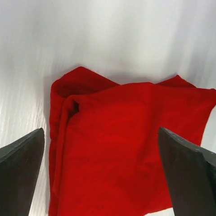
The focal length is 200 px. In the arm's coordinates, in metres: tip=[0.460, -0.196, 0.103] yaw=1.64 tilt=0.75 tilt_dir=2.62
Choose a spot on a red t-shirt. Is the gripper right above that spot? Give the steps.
Red t-shirt: pixel (126, 144)
Going straight down, the gripper lands at: (71, 110)
Offset right in the image ≈ 0.072 m
Offset up in the image ≈ -0.056 m
Image right, in the arm's axes = (cos(yaw), sin(yaw)) = (cos(1.64), sin(1.64)) = (-0.069, 0.998)
Image up, in the arm's axes = (-sin(yaw), cos(yaw)) = (-0.998, -0.069)
Move = offset right × image right + offset up × image up = 0.072 × (-0.069, 0.998) + (-0.056) × (-0.998, -0.069) = (0.051, 0.076) m
Goal = tip + move = (0.460, -0.196) + (0.051, 0.076) = (0.511, -0.120) m
Length of the move = √(0.051² + 0.076²) = 0.092 m
Lined up (within 0.02 m)? 0.092 ≥ 0.02, so no
